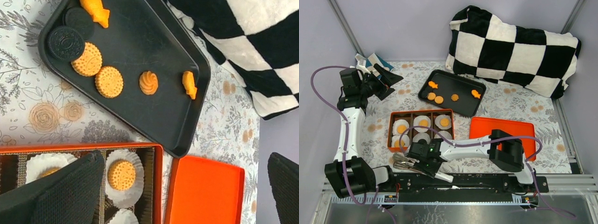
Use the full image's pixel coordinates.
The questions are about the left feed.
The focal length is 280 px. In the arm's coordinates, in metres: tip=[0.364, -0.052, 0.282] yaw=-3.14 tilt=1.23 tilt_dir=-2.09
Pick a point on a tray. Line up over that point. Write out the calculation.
Tray: pixel (135, 32)
Where the gripper would land: (9, 149)
Gap right in the image ≈ 0.207 m
Gap up in the image ≈ 0.199 m
Image right, in the arm's axes = (cos(yaw), sin(yaw)) = (cos(-3.14), sin(-3.14)) = (-1.000, -0.002)
Image up, in the arm's axes = (-sin(yaw), cos(yaw)) = (0.002, -1.000)
Move = gap right * image right + gap up * image up = 0.207 * (-1.000, -0.002) + 0.199 * (0.002, -1.000) = (-0.207, -0.199) m
New position = tip + move = (0.364, -0.052) + (-0.207, -0.199) = (0.157, -0.251) m
Distance to move = sqrt((-0.207)^2 + (-0.199)^2) = 0.287 m
Already lined up (within 0.02 m)? 0.287 >= 0.02, so no
